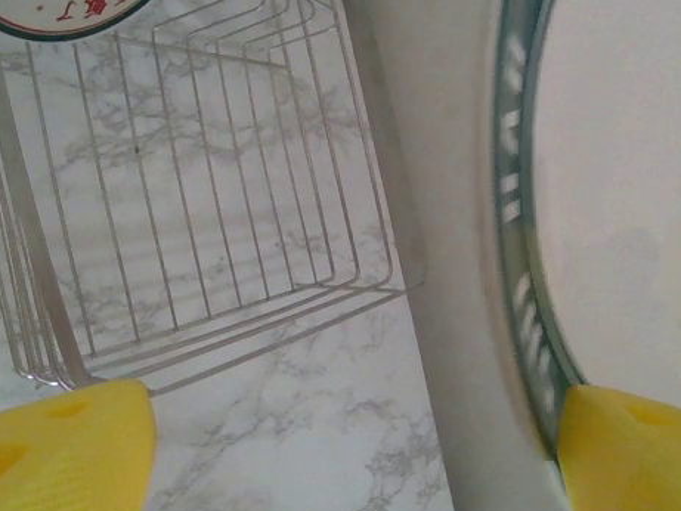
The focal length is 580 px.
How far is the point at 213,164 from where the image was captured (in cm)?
46.1

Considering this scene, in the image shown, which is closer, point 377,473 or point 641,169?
point 641,169

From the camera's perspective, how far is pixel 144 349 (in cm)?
38.4

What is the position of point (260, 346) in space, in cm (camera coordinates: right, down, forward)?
(-6.4, 7.3, 47.0)

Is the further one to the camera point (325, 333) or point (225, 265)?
point (325, 333)

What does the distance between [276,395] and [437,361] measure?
296mm

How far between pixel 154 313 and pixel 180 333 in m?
0.025

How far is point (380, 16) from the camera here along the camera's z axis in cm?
70.0

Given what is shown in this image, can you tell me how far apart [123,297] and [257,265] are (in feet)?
0.420

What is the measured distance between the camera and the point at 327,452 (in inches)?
20.11

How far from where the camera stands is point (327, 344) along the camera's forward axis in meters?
0.538

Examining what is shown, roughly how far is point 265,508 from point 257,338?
128mm

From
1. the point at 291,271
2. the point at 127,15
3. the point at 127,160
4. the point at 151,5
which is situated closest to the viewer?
the point at 127,15

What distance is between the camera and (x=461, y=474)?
717mm

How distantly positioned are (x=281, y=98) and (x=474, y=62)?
0.791 ft

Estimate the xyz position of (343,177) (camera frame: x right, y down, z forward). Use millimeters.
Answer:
(3, -81, 605)

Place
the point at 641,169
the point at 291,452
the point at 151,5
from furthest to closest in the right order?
the point at 291,452 > the point at 151,5 > the point at 641,169

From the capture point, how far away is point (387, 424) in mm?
593

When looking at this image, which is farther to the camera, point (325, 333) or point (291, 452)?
point (325, 333)

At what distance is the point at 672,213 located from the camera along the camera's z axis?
14.8 centimetres

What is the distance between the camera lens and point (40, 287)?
0.232 meters

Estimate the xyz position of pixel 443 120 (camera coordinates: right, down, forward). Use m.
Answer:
(0.122, -0.159, 0.673)

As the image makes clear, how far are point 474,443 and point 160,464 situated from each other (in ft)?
1.433
